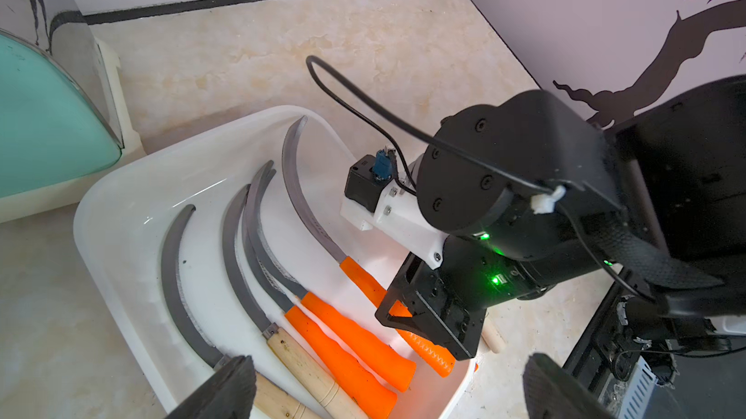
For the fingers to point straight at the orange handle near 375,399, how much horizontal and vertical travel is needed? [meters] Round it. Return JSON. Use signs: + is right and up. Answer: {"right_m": -0.01, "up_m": -0.22}
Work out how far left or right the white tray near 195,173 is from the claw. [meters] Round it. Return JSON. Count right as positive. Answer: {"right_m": -0.21}
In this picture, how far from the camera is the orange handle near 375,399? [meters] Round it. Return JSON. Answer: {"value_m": 0.31}
